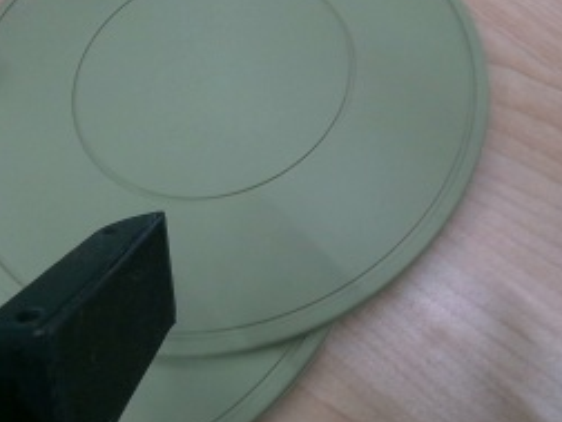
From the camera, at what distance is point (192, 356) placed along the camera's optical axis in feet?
0.410

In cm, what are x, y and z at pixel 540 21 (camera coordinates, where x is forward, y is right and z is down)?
(15.2, 8.8, -6.4)

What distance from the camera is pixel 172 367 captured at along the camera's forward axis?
126mm

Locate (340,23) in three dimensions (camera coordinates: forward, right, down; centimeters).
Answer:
(15.1, 1.9, -5.9)

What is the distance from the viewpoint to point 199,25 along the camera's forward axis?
15.6 centimetres

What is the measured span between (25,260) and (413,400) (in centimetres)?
10.8

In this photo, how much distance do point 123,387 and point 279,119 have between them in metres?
0.088

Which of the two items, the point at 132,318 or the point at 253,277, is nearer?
the point at 132,318

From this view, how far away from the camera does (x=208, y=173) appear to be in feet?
0.458

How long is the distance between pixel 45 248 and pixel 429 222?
104 mm

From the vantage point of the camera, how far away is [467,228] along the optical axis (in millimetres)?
132

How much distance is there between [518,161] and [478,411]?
0.071 metres

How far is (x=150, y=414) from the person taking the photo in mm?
124

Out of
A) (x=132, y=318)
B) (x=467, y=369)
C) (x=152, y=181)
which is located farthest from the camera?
(x=152, y=181)

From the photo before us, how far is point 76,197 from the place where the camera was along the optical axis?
0.469 feet

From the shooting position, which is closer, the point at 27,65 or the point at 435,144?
the point at 435,144

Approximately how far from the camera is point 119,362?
0.074 m

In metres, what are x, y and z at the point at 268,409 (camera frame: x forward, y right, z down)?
(0.123, -0.003, 0.050)

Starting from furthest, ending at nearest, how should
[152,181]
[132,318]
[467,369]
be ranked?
[152,181], [467,369], [132,318]

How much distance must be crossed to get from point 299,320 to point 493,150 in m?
0.077

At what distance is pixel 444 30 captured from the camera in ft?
0.477
